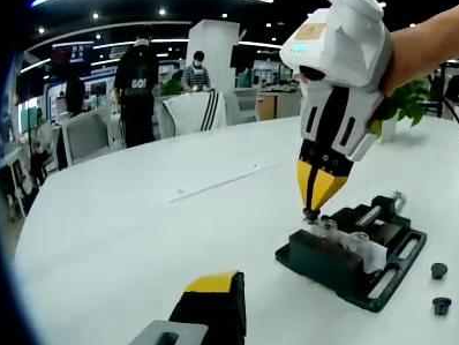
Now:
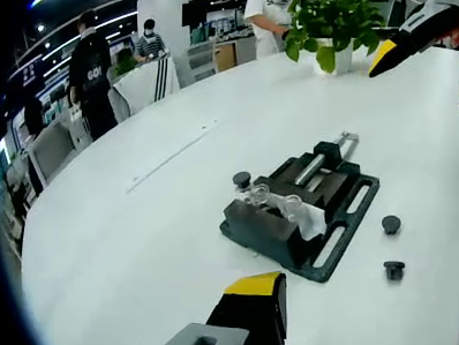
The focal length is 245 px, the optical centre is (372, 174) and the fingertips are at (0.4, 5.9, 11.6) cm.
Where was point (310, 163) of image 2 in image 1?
[369, 212]
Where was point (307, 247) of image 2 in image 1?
[366, 279]
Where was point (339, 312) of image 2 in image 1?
[391, 338]
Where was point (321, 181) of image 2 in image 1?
[375, 230]
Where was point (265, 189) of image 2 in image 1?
[333, 225]
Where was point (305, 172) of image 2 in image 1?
[364, 218]
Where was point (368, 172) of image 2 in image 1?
[416, 228]
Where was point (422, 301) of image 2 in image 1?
out of view
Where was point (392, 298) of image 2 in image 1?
[438, 329]
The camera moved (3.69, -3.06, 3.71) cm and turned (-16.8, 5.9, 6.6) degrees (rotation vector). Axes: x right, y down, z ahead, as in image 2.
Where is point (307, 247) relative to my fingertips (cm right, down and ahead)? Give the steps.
In image 1: (366, 279)
Lens distortion: too large to triangulate
Estimated depth: about 21.2 cm
Right of the camera: about -6.0 cm
Down from the camera: about 6.7 cm
Offset = (right, down, depth) - fingertips = (-6.0, 6.7, 21.2) - (0.4, 5.9, 11.6) = (-6.4, 0.8, 9.6) cm
Between the fingers? no
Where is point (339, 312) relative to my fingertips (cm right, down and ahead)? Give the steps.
In image 1: (391, 338)
Lens distortion: too large to triangulate
Estimated depth: about 18.2 cm
Right of the camera: about -2.8 cm
Down from the camera: about 11.7 cm
Offset = (right, down, depth) - fingertips = (-2.8, 11.7, 18.2) - (0.4, 5.9, 11.6) = (-3.2, 5.8, 6.6) cm
Between the fingers? no
